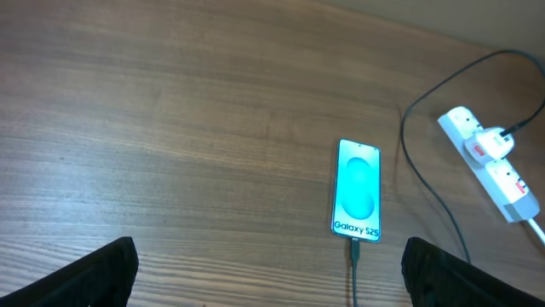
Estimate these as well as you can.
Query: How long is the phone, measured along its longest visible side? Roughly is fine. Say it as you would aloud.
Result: fourteen centimetres
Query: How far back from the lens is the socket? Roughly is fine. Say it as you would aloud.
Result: forty-four centimetres
